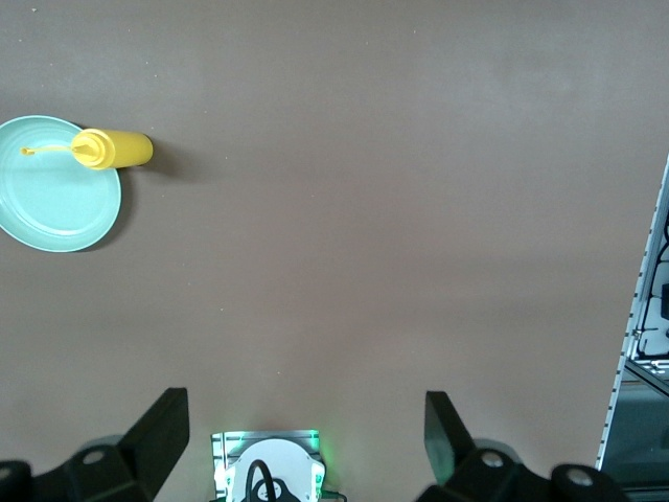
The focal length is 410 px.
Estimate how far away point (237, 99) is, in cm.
59.6
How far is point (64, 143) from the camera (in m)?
0.590
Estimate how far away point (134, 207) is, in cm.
62.6
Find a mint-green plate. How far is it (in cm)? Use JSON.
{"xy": [55, 184], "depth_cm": 60.4}
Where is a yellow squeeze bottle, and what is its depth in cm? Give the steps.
Location: (115, 150)
Endpoints: (86, 129), (86, 166)
Span in the image = 166 - 129 = 37 px
Real span ≈ 4.3 cm
Depth = focal length × real span / span in the image = 410 × 4.3 / 37 = 47.6 cm
